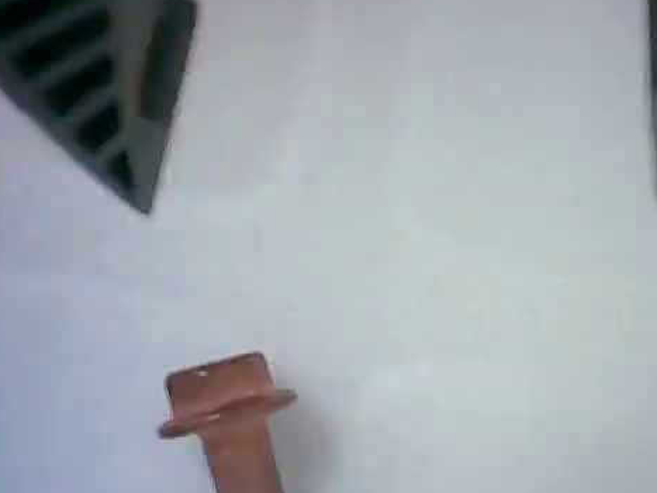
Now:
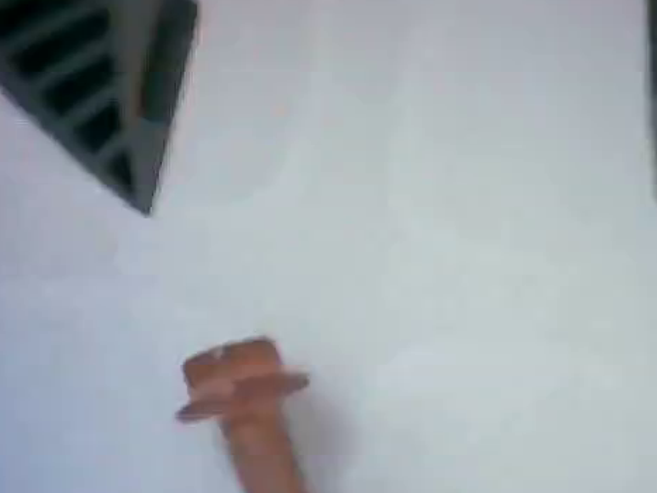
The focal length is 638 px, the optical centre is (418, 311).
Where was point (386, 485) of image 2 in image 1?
out of view
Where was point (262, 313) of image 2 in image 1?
[261, 317]
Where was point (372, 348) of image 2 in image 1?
[366, 358]
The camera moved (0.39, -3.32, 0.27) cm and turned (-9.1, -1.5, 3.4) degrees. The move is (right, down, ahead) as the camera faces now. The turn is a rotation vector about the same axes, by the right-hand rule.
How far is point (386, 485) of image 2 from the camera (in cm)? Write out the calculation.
In image 1: out of view, so can't triangulate
Depth by eye ~ 25.0 cm
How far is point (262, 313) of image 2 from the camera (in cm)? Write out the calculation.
In image 1: (261, 317)
Lens distortion: small
Corrected for the turn = (261, 317) rotated by (9.1, 1.5, -3.4) degrees = (275, 224)
Shift in y = 224 - 313 = -89 px
Pixels from centre = 224 - 311 = -87 px
Depth = (focal length * move down - pixels from centre * move ahead) / shift = (638 * (-3.32) - (-87) * 0.27) / (-89) = (-2118.16 - (-23.49)) / (-89) = -2094.67 / (-89) = 23.5 cm
